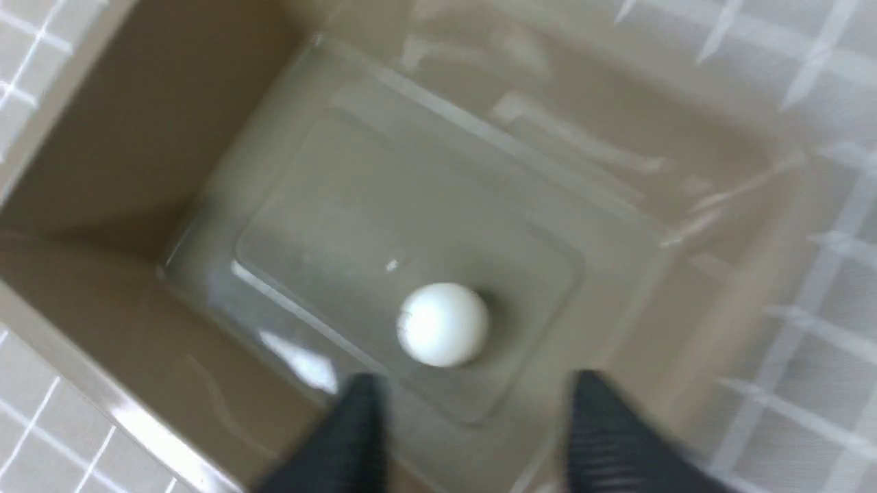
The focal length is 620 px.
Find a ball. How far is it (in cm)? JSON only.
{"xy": [442, 324], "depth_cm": 30.1}
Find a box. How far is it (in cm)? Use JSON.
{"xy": [144, 137], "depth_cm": 33.3}
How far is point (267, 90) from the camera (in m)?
0.39
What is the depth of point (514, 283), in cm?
34.2
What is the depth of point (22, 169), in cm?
28.9
